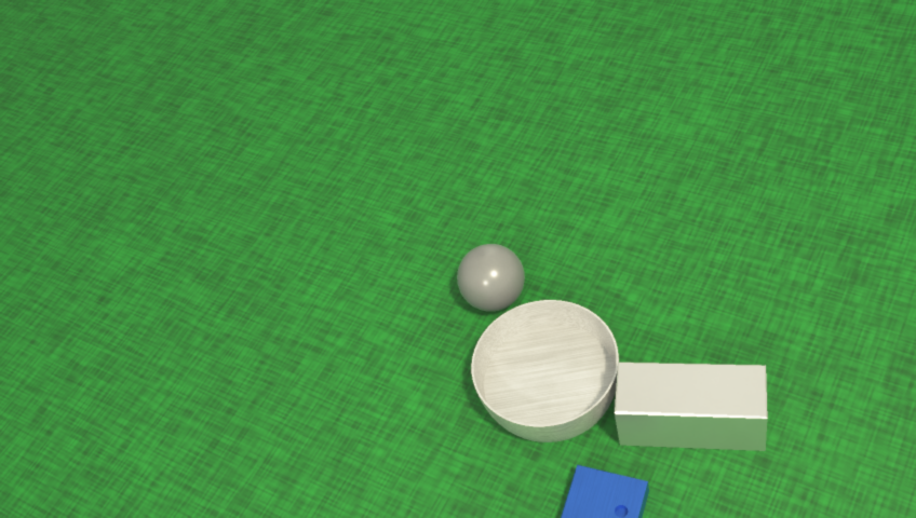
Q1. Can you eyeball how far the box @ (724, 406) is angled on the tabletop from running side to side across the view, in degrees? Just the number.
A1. 9

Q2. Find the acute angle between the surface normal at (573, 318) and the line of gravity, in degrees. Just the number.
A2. 81

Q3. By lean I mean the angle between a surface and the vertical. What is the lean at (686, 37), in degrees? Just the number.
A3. 90

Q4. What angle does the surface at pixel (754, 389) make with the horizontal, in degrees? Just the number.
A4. 0

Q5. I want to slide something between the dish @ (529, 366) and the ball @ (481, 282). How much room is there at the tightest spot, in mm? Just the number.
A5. 13

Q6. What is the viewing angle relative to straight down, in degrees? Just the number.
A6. 39

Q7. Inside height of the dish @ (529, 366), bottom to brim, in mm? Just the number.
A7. 21

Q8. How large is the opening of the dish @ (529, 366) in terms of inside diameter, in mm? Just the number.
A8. 84

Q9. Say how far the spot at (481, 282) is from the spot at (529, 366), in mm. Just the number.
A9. 59

